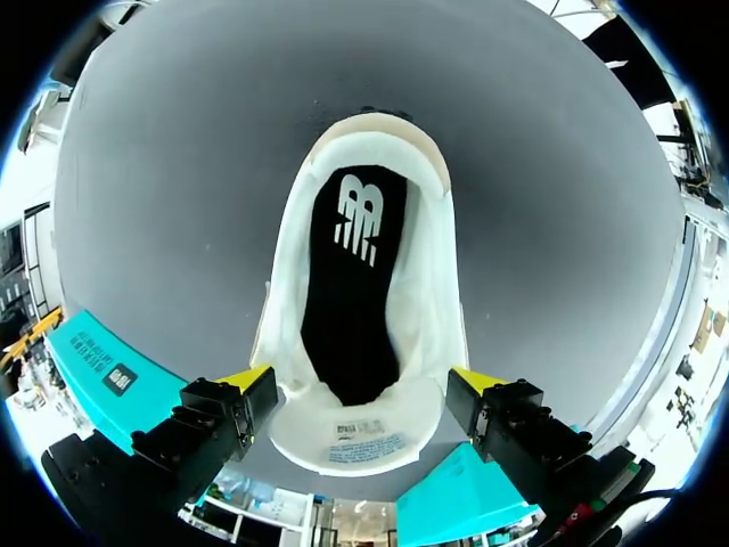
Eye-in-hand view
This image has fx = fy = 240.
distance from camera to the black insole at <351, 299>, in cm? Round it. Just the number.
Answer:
17
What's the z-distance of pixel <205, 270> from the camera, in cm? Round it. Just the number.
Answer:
21
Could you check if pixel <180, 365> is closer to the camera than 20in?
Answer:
Yes.
